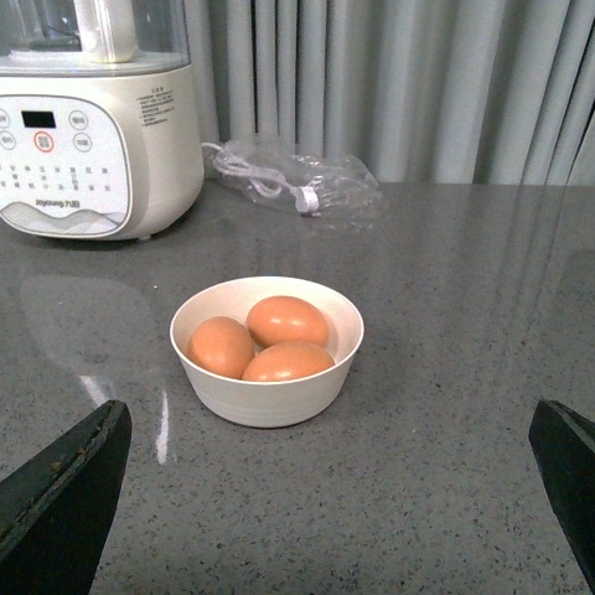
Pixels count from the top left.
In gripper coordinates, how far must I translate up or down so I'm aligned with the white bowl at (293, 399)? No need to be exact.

Down 11 cm.

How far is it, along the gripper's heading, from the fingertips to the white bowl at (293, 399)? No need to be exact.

~13 cm.

